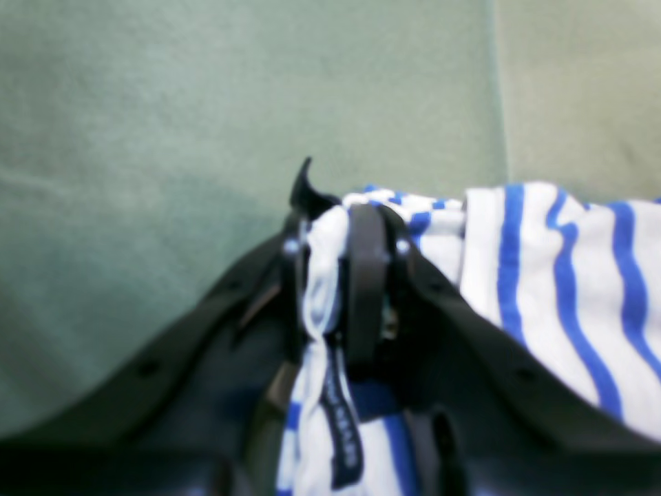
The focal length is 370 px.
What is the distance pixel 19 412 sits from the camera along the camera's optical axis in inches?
3.99

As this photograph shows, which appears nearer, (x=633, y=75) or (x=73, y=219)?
(x=73, y=219)

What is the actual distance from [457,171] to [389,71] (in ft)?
0.173

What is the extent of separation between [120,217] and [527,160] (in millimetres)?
179

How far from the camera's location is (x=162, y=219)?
0.123 metres

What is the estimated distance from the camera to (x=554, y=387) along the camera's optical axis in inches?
2.32

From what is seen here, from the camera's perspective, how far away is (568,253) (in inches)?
5.75

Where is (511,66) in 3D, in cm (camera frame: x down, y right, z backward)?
(-9.2, 9.3, -19.0)

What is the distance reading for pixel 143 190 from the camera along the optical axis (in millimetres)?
122

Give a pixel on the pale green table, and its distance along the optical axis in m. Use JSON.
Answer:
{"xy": [162, 102], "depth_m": 0.129}

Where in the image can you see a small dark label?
(341,426)

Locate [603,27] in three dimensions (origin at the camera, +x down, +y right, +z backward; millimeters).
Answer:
(-132, 164, -222)

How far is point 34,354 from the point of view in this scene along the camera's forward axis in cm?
10.5

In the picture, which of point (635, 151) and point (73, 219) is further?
point (635, 151)

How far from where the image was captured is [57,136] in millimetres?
117

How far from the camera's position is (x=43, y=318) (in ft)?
0.351

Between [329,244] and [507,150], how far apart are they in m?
0.123

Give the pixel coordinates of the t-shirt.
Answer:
(610, 290)

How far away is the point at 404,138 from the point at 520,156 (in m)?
0.065

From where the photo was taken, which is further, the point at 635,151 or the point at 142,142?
the point at 635,151
